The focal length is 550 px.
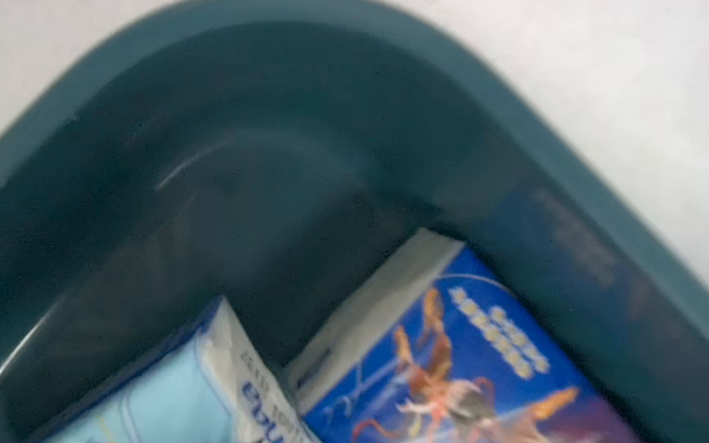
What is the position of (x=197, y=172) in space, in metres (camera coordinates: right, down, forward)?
(-0.039, -0.011, 0.134)

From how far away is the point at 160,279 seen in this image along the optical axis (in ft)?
0.443

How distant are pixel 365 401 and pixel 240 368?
0.028 metres

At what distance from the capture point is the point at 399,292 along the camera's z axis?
132mm

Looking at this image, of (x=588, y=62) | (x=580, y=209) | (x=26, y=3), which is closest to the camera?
(x=580, y=209)

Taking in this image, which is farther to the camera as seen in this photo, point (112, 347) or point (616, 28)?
point (616, 28)

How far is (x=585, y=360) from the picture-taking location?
133 mm

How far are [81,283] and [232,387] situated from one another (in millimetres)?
52

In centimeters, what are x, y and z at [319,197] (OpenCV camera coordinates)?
(-1.0, -0.6, 14.2)

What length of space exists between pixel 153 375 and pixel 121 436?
0.042 ft

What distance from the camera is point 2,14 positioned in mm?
117

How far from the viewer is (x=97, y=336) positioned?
0.433ft

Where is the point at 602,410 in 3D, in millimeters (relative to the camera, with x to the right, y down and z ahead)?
(48, 35, 132)

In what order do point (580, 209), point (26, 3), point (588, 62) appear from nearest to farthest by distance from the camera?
point (580, 209) → point (26, 3) → point (588, 62)

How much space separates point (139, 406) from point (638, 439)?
0.343ft

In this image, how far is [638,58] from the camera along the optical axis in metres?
0.158

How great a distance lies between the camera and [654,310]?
9.8 cm

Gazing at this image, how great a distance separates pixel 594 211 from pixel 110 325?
10.8 centimetres

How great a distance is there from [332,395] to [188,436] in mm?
33

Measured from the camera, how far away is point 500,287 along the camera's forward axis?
0.129 m

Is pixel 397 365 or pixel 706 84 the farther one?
pixel 706 84

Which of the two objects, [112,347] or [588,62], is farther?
[588,62]

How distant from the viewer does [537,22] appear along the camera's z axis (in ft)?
0.493
